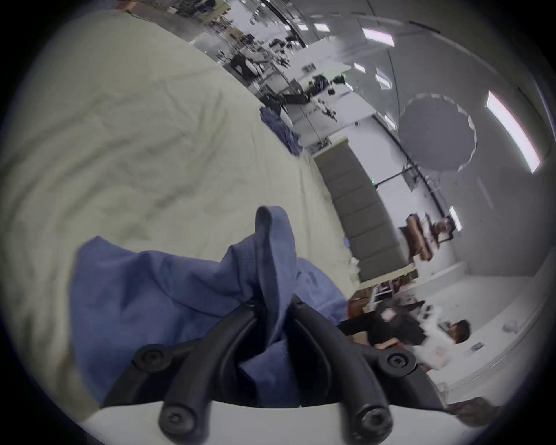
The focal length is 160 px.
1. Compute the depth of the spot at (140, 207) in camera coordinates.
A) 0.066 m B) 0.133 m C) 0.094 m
B) 0.133 m
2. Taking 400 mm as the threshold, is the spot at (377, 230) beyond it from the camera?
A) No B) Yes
B) Yes
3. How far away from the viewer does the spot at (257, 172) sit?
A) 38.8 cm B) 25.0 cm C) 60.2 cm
A) 38.8 cm
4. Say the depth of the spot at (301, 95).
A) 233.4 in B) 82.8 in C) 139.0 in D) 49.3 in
B) 82.8 in
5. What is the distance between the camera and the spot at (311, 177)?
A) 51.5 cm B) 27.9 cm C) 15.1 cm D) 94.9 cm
D) 94.9 cm
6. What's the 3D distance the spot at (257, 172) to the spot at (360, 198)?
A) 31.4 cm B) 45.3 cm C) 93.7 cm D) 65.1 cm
C) 93.7 cm
